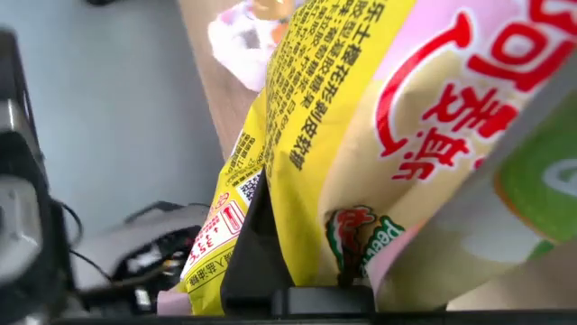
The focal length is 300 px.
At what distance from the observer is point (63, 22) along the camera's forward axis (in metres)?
1.74

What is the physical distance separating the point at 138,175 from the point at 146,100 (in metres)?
0.42

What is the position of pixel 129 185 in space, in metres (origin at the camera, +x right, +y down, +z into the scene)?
(-0.677, 0.098, 1.250)

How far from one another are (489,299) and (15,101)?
2.287ft

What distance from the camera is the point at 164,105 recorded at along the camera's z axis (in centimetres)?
145.3

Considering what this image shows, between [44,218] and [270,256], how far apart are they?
434mm

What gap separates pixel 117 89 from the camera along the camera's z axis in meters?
1.50

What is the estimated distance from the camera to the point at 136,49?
164.2 cm

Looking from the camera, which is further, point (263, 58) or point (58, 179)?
point (58, 179)

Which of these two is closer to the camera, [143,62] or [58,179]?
[58,179]

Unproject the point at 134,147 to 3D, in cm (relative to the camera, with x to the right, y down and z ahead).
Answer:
(-69.9, -6.8, 133.8)

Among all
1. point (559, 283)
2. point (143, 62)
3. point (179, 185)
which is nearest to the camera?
point (559, 283)

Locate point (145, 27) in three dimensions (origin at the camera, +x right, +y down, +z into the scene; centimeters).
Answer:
(-84.4, -79.8, 172.9)

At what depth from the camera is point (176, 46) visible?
1661 mm

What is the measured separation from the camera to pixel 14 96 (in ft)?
1.42

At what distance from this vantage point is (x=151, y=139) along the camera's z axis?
4.454 feet

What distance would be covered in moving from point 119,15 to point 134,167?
3.575 ft

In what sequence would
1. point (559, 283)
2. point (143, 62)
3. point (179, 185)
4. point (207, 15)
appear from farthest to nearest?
point (143, 62), point (179, 185), point (207, 15), point (559, 283)

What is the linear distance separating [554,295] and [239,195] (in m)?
0.44

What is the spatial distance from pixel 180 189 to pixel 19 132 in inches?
33.63

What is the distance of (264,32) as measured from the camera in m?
0.45

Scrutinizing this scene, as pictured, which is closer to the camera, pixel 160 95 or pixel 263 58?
pixel 263 58

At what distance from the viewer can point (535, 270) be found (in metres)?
0.37
